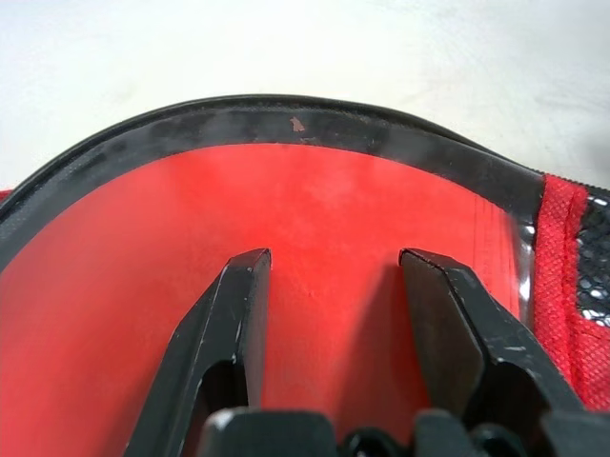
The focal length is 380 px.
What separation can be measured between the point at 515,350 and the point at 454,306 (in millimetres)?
13

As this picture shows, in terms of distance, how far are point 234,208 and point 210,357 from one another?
0.231 ft

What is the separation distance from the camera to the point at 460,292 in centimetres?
7.2

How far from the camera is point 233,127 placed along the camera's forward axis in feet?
0.476

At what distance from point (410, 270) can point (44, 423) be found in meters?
0.095

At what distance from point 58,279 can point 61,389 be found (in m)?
0.033

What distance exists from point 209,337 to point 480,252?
0.285 feet

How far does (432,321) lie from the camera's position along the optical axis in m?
0.080

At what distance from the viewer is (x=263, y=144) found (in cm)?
14.2

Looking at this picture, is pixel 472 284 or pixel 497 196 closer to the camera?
pixel 472 284

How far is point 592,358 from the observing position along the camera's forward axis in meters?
0.091

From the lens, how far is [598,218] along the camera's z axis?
114 mm

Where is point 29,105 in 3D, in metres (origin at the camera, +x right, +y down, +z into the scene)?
(-0.123, -0.056, 0.165)

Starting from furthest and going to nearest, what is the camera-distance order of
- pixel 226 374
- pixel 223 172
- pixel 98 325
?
pixel 223 172, pixel 98 325, pixel 226 374

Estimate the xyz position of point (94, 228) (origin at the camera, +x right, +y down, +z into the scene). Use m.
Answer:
(-0.066, -0.001, 0.118)

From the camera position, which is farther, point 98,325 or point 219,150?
point 219,150

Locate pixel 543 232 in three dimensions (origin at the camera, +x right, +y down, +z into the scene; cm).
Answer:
(7.4, 0.1, 11.5)

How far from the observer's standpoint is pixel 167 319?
0.101 metres

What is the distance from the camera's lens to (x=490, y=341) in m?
0.063

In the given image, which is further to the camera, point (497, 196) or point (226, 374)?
point (497, 196)

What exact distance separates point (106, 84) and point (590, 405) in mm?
216

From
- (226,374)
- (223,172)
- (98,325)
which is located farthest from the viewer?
(223,172)

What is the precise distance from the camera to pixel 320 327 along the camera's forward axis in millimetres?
100
